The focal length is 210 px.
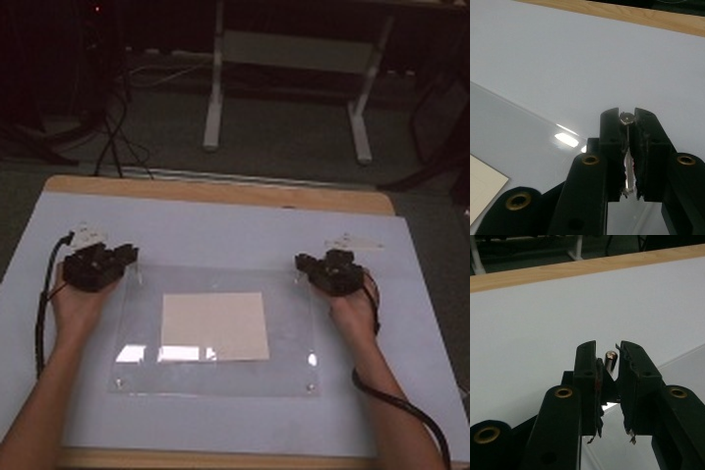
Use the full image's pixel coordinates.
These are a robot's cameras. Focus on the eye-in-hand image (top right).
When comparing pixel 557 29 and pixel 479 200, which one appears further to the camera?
pixel 557 29

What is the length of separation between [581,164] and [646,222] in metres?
0.074

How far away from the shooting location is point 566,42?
0.864 ft

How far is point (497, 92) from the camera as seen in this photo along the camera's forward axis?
221 millimetres

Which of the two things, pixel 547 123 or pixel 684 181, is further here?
pixel 547 123

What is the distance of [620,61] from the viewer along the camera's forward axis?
22.0 cm

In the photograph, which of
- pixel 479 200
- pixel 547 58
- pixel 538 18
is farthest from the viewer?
pixel 538 18

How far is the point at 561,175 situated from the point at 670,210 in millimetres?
91

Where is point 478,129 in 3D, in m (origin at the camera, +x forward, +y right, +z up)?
(0.191, -0.094, -0.011)

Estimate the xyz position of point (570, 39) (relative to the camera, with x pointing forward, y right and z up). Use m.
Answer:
(0.266, -0.021, 0.097)

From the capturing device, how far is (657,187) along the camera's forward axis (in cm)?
7.7

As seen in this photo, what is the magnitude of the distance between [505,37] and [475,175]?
8.19 inches

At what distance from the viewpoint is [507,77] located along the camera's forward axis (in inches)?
9.28

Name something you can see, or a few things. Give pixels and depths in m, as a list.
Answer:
- pin [625, 116]: 0.098 m

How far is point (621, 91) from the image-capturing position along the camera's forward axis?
19.0 centimetres

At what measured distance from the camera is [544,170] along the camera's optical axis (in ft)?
0.500

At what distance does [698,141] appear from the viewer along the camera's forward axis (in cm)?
14.4

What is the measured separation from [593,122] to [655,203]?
7.7cm
